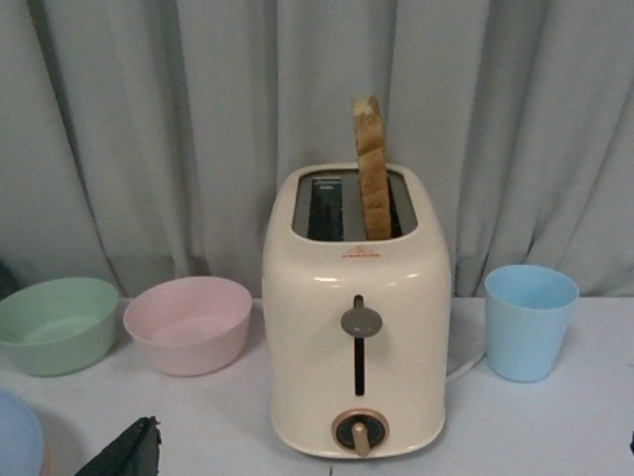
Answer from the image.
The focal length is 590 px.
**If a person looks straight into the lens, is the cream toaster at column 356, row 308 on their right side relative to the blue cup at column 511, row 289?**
Yes.

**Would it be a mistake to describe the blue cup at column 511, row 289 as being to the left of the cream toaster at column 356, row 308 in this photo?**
Yes.

